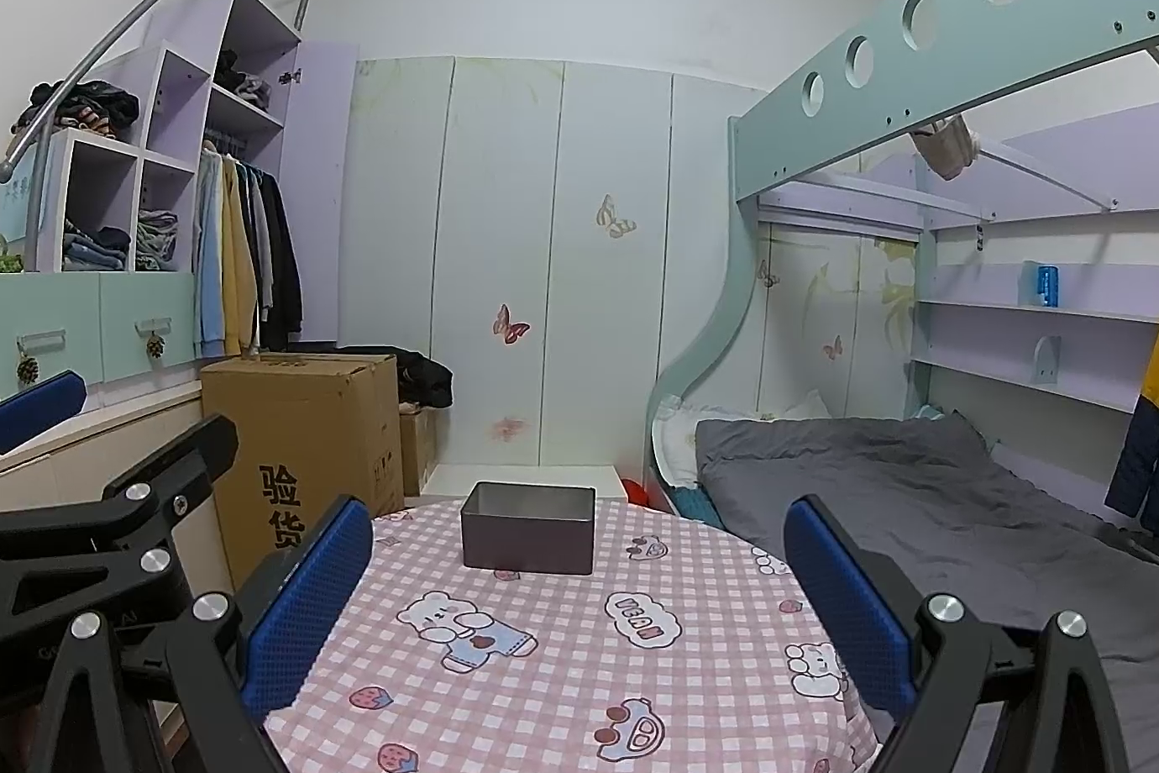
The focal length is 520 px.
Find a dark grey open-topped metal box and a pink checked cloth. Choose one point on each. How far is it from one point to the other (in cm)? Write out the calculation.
Dark grey open-topped metal box: at (519, 528), depth ~ 51.8 cm
Pink checked cloth: at (659, 718), depth ~ 30.4 cm
Gap across the image ~ 14.4 cm
Depth gap = 51.8 - 30.4 = 21.4 cm
Straight-line distance = sqrt(gap across the image**2 + depth gap**2) = sqrt(14.4**2 + 21.4**2) = 25.8 cm
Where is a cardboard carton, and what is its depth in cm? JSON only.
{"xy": [318, 423], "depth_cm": 102.6}
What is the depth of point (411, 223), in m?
1.688
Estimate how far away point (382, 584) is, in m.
0.469
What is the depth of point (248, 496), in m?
1.039
